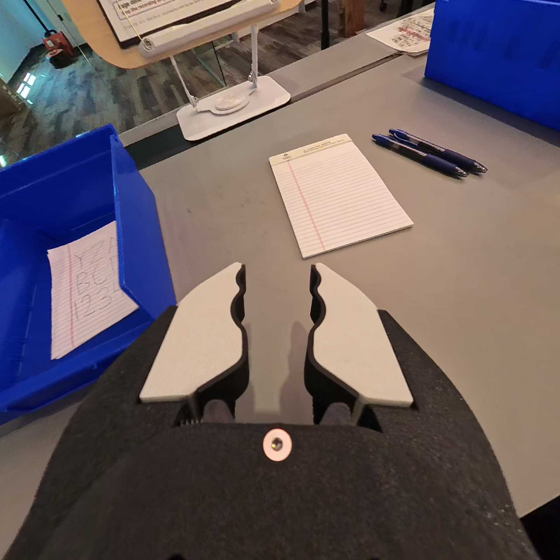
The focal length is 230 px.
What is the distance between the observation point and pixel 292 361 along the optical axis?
0.212 m

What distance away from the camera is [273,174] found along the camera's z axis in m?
0.354

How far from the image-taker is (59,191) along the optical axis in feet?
1.091

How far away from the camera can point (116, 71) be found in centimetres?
347.2

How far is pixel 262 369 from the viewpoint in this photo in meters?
0.214

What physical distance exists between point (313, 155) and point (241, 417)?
13.89 inches

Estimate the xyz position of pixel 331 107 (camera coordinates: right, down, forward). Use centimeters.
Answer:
(9.1, -30.7, 41.9)

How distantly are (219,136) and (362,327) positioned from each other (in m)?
0.481

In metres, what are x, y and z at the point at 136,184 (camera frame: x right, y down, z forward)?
(-0.184, -0.123, 0.302)

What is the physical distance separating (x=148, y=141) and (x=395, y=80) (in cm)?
49.0

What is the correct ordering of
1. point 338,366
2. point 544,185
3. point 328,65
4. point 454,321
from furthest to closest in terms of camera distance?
point 328,65
point 544,185
point 454,321
point 338,366

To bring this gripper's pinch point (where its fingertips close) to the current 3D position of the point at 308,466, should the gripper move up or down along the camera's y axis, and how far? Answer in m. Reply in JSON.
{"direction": "down", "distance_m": 0.045}

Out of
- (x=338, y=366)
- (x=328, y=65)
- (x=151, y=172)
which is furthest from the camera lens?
(x=328, y=65)

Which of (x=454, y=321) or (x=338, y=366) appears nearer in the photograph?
(x=338, y=366)

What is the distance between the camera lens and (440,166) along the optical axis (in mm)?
289

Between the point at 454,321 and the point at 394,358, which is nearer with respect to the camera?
the point at 394,358

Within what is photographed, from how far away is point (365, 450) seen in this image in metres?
0.049

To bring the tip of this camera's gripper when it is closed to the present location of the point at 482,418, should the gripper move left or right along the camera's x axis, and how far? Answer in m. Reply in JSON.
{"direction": "right", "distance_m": 0.146}

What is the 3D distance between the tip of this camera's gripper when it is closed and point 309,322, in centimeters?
10.1

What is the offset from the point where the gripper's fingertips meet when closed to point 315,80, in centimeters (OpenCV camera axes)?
(7.4, -40.6, 34.2)

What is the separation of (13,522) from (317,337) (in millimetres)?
309

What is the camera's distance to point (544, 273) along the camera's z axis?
209mm

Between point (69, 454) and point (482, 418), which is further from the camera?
point (482, 418)

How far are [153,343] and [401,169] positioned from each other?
34.8 centimetres

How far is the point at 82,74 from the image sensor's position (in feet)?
12.379

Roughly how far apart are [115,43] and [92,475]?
50.1 centimetres

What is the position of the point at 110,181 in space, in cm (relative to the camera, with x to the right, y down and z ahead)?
(-25.3, -14.7, 34.9)
